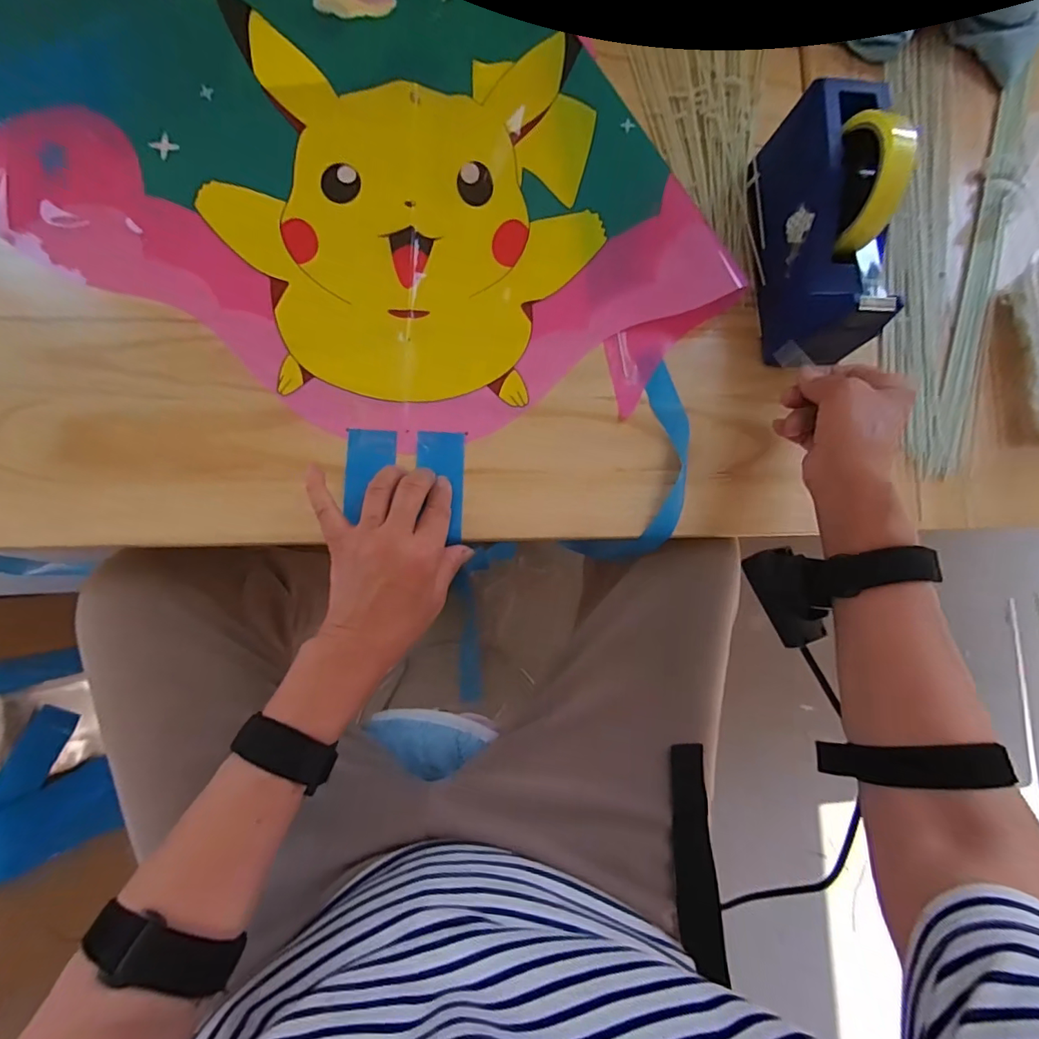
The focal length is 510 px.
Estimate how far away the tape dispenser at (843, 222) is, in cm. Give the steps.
Endpoints: (841, 78), (813, 365)
Actual span ≈ 24.0 cm
Span in the image = √((841 - 813)² + (365 - 78)²) = 288 px
Depth = focal length × actual span / span in the image = 510 × 24.0 / 288 = 42.5 cm
